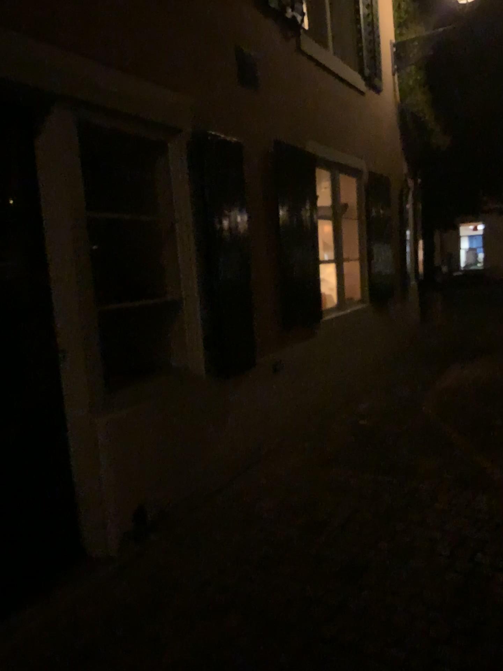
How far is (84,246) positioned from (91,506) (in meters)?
1.29

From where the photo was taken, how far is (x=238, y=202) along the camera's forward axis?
3627 mm

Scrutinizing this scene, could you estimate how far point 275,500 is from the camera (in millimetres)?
3393

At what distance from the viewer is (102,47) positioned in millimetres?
2785

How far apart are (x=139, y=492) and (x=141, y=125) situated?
199 cm

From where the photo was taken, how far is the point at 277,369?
4.41 metres

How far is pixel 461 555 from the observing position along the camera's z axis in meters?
2.72

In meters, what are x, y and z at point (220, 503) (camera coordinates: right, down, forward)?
(-0.18, 1.05, 3.40)

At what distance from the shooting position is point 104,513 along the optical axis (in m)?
2.85

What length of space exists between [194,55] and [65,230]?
155cm

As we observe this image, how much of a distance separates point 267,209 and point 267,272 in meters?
0.48

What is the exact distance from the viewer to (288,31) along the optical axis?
4906 millimetres

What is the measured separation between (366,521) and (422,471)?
761 mm

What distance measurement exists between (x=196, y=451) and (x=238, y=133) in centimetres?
219

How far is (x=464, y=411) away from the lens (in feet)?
15.5

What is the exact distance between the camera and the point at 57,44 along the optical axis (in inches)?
100

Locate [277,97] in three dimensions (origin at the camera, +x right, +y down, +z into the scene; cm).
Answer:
(22, -188, 459)

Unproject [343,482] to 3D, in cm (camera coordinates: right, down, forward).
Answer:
(59, 98, 359)
